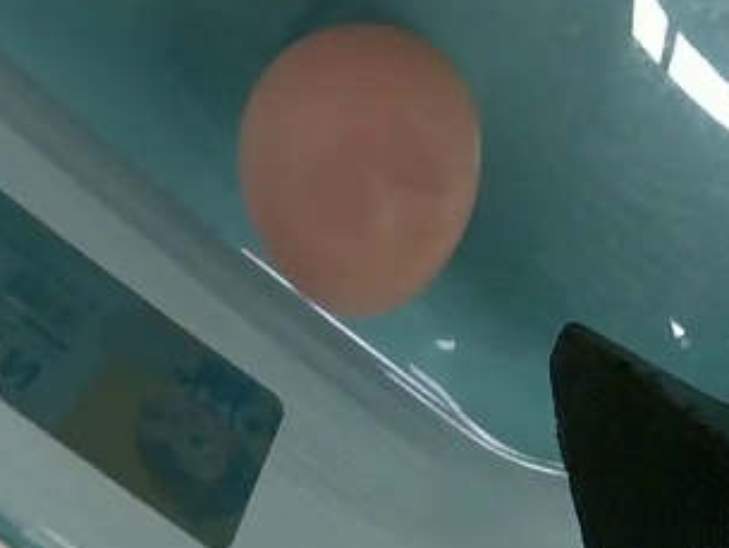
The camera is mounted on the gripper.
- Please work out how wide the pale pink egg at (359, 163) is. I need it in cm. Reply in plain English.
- The physical width of the pale pink egg at (359, 163) comes out to 4.7 centimeters.
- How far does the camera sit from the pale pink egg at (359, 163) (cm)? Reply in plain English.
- The distance from the camera to the pale pink egg at (359, 163) is 17.2 centimeters.
